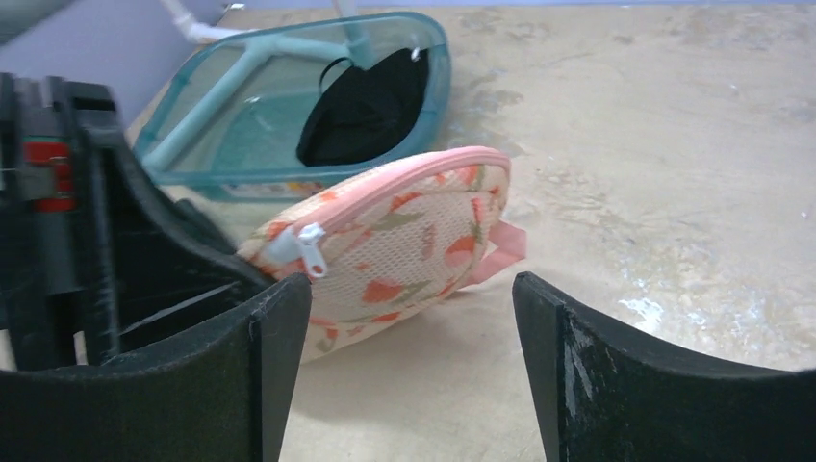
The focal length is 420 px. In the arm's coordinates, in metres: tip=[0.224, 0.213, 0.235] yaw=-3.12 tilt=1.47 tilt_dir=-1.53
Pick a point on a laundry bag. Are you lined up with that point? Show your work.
Laundry bag: pixel (386, 238)
Going straight down, the gripper lands at: (479, 406)
Offset right in the image ≈ -0.018 m
Offset up in the image ≈ 0.036 m
Image right, in the arm's axes = (cos(yaw), sin(yaw)) = (cos(-3.12), sin(-3.12)) = (-1.000, -0.022)
Image up, in the arm's axes = (-sin(yaw), cos(yaw)) = (0.022, -1.000)
Move = offset right × image right + offset up × image up = -0.018 × (-1.000, -0.022) + 0.036 × (0.022, -1.000) = (0.019, -0.036) m
Goal = tip + move = (0.224, 0.213) + (0.019, -0.036) = (0.243, 0.177) m
Distance to move = √(0.019² + (-0.036)²) = 0.041 m
Lined up (within 0.02 m)? 0.041 ≥ 0.02, so no
